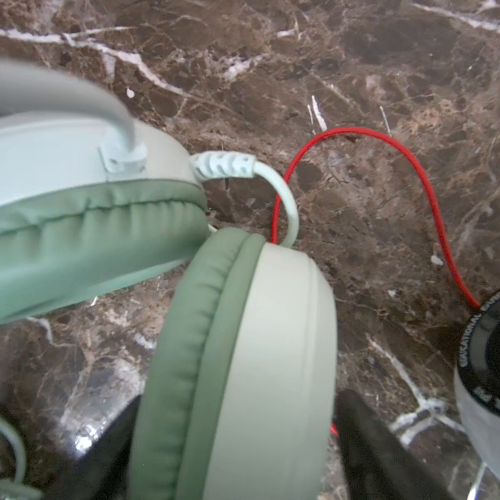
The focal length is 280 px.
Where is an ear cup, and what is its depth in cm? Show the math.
Location: (189, 368)
Opposite edges: (154, 356), (227, 374)
Apparent size = √((227 - 154)² + (374 - 356)²) = 75 px
Actual size ≈ 1.9 cm
Depth = focal length × actual size / apparent size = 280 × 1.9 / 75 = 7.1 cm
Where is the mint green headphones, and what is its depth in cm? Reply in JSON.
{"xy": [53, 209], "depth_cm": 7.2}
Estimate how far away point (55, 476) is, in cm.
15.5
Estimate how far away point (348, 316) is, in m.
0.158
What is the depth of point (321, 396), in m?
0.066
